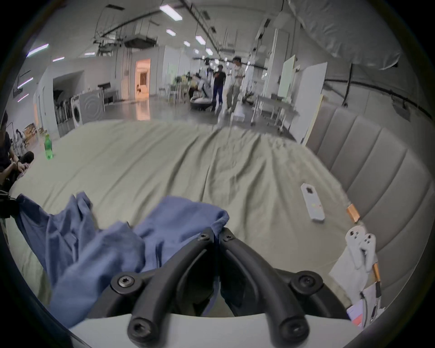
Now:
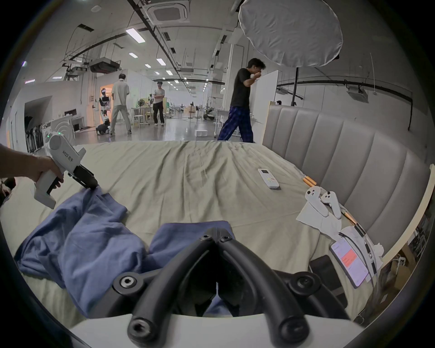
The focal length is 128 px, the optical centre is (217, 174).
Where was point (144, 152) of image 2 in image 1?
[166, 137]
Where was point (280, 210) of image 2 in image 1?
[316, 258]
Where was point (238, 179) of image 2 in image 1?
[277, 199]
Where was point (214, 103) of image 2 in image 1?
[255, 88]
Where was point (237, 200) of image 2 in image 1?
[270, 237]
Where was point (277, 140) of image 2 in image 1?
[326, 146]
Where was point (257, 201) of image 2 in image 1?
[293, 241]
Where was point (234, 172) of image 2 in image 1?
[273, 186]
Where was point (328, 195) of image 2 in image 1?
[368, 239]
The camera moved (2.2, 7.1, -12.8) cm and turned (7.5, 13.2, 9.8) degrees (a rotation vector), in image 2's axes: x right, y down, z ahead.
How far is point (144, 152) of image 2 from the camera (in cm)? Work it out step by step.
Match in image 1: (166, 137)
Lens distortion: too large to triangulate
Estimated depth ≈ 62.7 cm
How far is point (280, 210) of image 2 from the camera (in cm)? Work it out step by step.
Match in image 1: (316, 258)
Lens distortion: too large to triangulate
Estimated depth ≈ 34.3 cm
